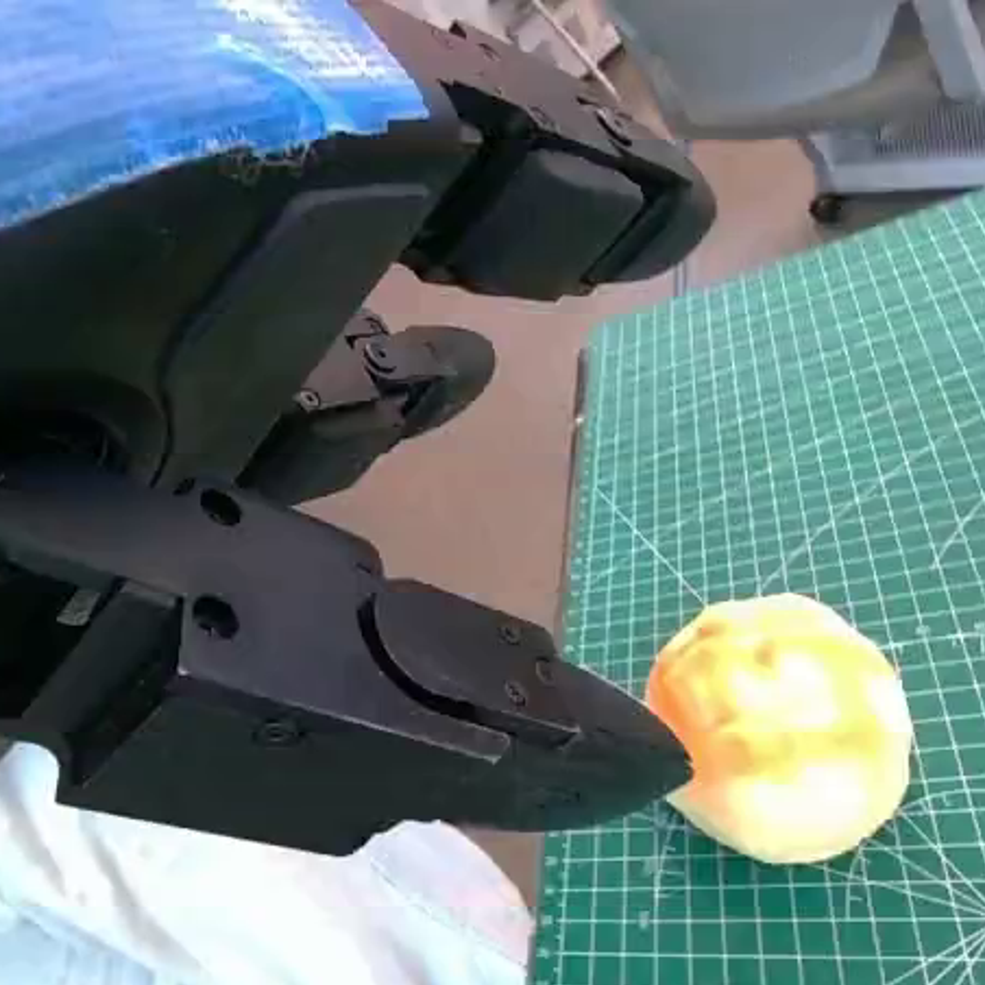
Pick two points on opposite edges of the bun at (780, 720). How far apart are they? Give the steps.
True size ≈ 7.6 cm
Edge pixels: (754, 597), (811, 861)
Size in pixels = √((811 - 754)² + (861 - 597)²) = 270 px
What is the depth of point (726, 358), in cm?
40.6
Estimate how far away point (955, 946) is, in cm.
20.9
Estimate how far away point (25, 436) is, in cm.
6.5
